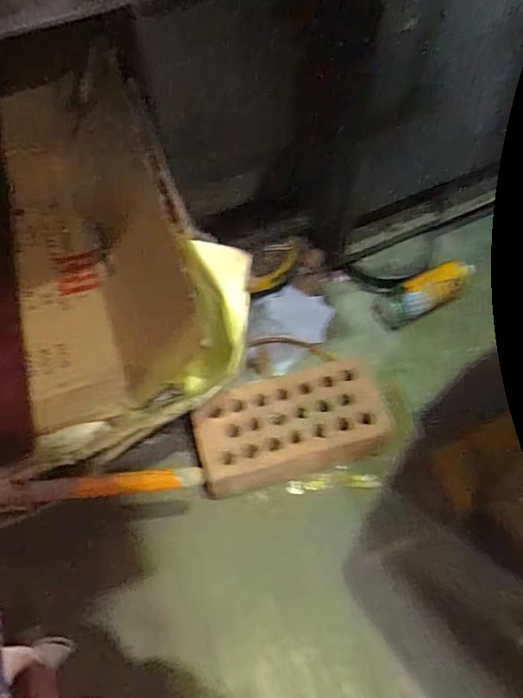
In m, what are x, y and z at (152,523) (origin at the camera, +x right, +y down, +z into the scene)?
(-0.139, 0.222, 0.657)

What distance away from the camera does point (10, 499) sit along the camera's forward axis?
0.517 m

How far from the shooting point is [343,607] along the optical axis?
60.5cm

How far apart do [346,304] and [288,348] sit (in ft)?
0.486

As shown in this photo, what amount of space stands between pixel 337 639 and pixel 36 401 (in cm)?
48.2

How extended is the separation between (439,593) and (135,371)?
468 millimetres

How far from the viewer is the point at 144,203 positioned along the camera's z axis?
763 millimetres

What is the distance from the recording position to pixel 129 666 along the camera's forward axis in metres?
0.581

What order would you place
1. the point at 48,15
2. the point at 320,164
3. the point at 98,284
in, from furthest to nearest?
the point at 320,164
the point at 98,284
the point at 48,15

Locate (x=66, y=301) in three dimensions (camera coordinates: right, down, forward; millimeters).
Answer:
(-281, -68, 747)

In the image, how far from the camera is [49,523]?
0.640m

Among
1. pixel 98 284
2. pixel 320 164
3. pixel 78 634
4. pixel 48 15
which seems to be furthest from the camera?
pixel 320 164

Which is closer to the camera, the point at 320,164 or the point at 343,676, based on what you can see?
the point at 343,676

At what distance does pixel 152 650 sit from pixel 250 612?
118 mm

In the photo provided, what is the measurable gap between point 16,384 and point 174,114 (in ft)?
1.537

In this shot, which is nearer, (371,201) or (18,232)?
(18,232)

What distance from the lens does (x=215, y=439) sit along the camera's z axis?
0.630 metres

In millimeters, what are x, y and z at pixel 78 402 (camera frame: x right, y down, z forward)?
(-249, 72, 704)

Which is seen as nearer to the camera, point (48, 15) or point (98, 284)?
point (48, 15)

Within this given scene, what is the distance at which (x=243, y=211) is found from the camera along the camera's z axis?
0.941m

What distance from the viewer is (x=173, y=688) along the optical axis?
1.872 feet

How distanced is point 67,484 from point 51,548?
16.0cm

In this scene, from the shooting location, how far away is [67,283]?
0.754 meters
